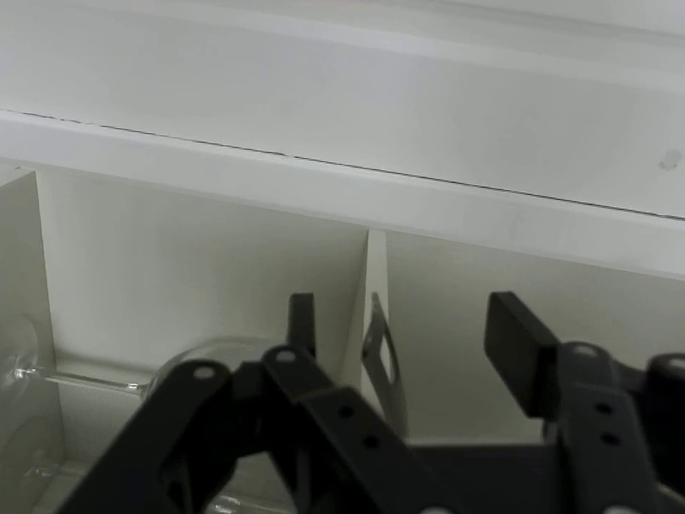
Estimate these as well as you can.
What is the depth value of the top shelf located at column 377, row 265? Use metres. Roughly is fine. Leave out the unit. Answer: 0.31
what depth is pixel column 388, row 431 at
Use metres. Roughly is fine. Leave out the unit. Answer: 0.09
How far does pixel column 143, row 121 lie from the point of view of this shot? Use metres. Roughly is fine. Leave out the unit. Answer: 0.52
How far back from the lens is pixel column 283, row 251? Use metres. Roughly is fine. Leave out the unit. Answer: 0.37
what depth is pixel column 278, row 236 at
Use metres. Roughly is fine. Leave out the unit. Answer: 0.36
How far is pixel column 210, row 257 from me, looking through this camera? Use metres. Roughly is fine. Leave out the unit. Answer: 0.37
